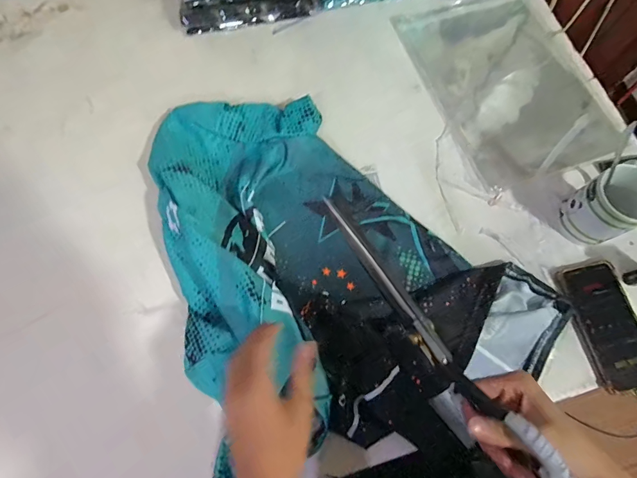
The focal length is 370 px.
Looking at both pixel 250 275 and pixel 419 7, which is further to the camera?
pixel 419 7

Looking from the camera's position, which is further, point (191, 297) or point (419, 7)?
point (419, 7)

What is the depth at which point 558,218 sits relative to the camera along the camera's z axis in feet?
1.755

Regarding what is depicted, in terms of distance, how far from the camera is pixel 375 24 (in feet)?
2.182

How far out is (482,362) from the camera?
0.475 meters

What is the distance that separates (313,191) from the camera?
55.4 cm

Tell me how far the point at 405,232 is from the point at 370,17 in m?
0.420

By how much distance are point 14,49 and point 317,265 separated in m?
0.639

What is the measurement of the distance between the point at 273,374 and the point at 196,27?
1.981ft

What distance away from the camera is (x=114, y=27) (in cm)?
62.8

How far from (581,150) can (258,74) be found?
1.793ft

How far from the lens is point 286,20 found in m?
0.661

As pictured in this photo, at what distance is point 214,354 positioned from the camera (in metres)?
0.439

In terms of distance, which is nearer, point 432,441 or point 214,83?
point 432,441

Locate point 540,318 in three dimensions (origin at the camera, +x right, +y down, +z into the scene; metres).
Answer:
(0.290, 0.105, 0.475)

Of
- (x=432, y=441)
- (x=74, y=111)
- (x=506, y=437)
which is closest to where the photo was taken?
(x=506, y=437)

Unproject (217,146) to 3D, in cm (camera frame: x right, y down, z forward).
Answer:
(-15.7, -14.3, 57.3)

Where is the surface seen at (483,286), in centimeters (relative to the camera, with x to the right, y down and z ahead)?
(22.3, 6.5, 49.1)

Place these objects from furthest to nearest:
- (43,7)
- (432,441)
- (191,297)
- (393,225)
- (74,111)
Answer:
(43,7) → (74,111) → (393,225) → (191,297) → (432,441)

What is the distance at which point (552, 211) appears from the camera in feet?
1.808

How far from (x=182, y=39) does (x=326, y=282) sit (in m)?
0.479

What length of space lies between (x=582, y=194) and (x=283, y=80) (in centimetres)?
49.1

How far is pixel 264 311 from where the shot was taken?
0.445 meters
